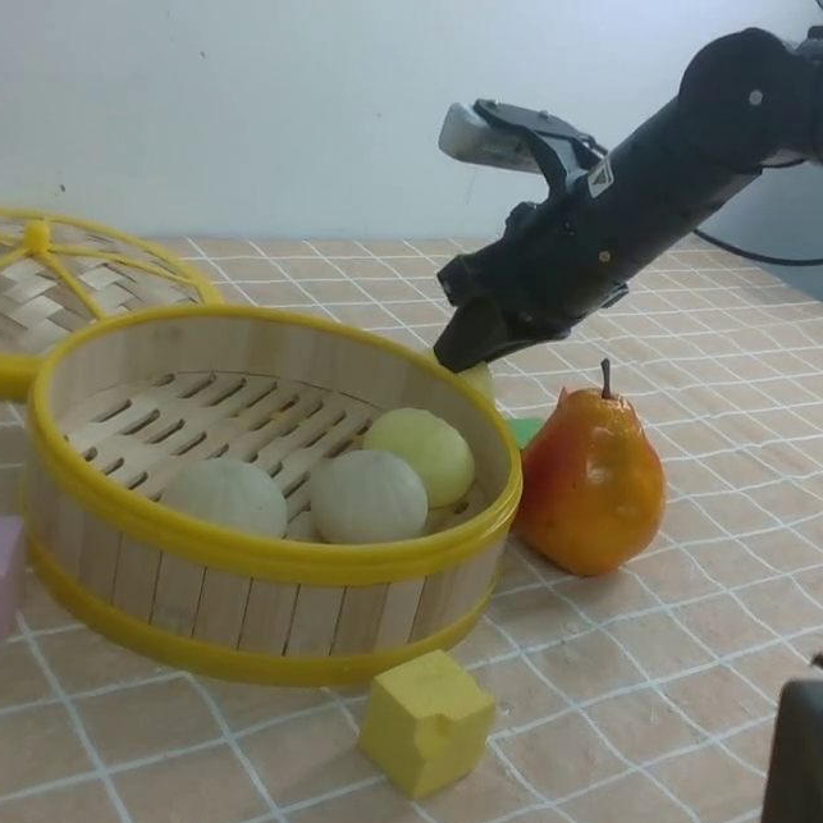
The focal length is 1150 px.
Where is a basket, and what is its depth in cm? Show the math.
Location: (255, 552)
Edge pixels: (34, 469), (508, 524)
Apparent size = √((508 − 34)² + (524 − 469)²) = 477 px
Physical size ≈ 19.2 cm
Depth = focal length × physical size ÷ apparent size = 1150 × 19.2 ÷ 477 = 46.3 cm
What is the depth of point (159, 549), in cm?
42.9
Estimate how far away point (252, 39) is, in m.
0.812
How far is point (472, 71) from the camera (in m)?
0.943
